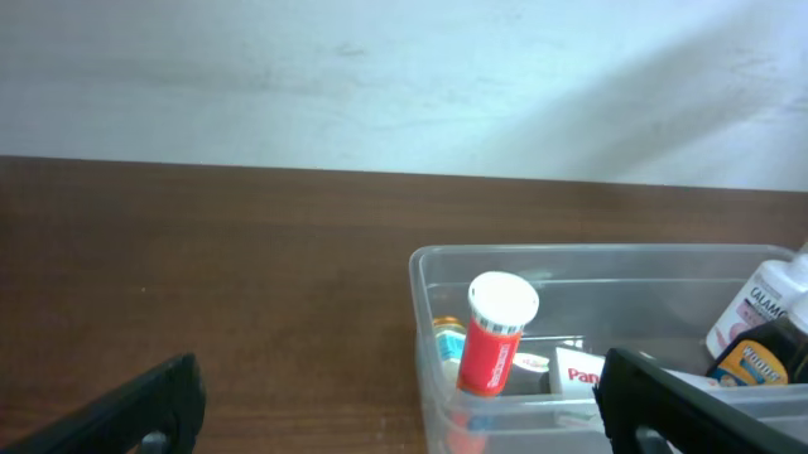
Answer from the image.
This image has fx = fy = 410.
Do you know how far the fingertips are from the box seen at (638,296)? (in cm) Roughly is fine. 32 centimetres
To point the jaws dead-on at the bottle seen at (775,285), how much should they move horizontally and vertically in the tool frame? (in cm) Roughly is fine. 28 centimetres right, 10 centimetres down
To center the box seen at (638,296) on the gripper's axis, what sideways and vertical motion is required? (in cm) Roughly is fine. 20 centimetres right, 13 centimetres down
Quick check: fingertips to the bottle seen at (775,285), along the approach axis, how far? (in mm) 184 millimetres
